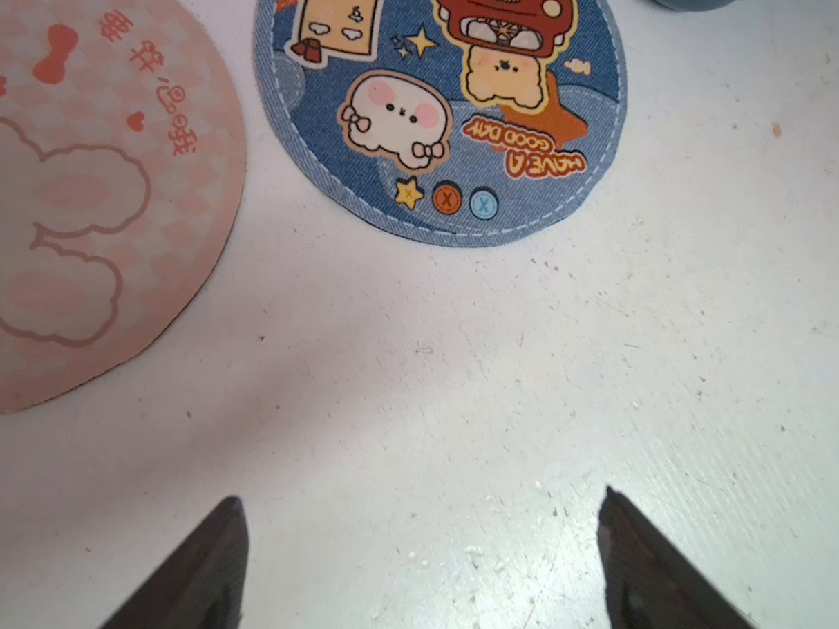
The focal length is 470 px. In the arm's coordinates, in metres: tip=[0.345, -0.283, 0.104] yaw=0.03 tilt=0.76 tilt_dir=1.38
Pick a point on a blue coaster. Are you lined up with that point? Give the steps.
Blue coaster: at (441, 50)
Spot straight below the gripper: (369, 462)
Gap right in the picture ≈ 0.029 m
Gap up in the picture ≈ 0.174 m
Picture right, in the arm's axes = (cos(yaw), sin(yaw)) = (cos(0.03), sin(0.03)) = (1.000, 0.030)
Picture up, in the arm's axes = (-sin(yaw), cos(yaw)) = (-0.030, 1.000)
Move = gap right * picture right + gap up * picture up = 0.029 * (1.000, 0.030) + 0.174 * (-0.030, 1.000) = (0.024, 0.175) m
New position = tip + move = (0.345, -0.283) + (0.024, 0.175) = (0.369, -0.108) m
Length of the move = sqrt(0.024^2 + 0.175^2) = 0.177 m
Lined up (within 0.02 m)? 0.177 >= 0.02, so no
